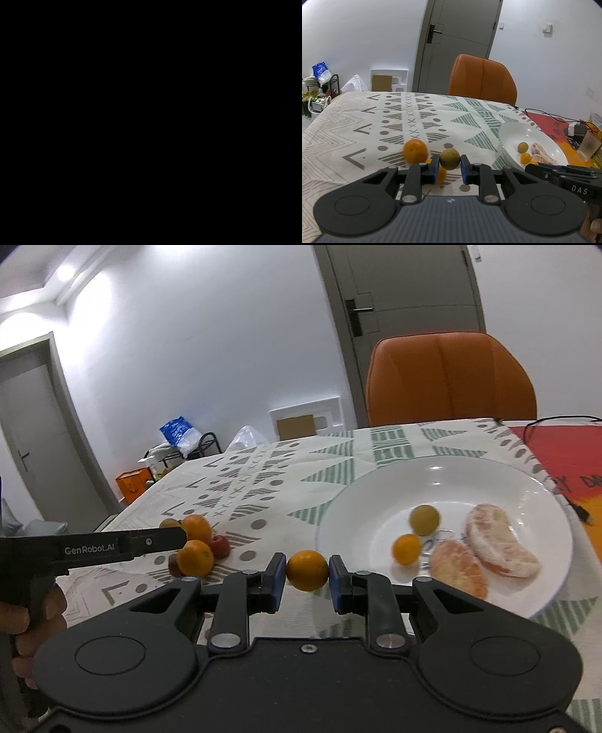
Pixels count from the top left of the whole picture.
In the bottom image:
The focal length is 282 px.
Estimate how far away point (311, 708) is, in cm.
3.8
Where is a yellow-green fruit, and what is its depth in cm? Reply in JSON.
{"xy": [423, 520], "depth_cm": 22.5}
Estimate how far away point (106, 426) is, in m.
2.155
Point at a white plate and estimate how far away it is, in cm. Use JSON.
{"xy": [527, 485], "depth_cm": 20.0}
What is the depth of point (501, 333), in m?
1.036
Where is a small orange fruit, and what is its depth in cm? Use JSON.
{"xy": [406, 549], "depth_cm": 20.2}
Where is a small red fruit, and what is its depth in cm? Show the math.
Position in the image: (221, 545)
Opposite edges: (215, 534), (226, 558)
Span in the image = sqrt((226 - 215)^2 + (558 - 534)^2) = 26 px
Physical span: about 2.8 cm
Depth = focal length * physical span / span in the image = 282 * 2.8 / 26 = 30.4 cm
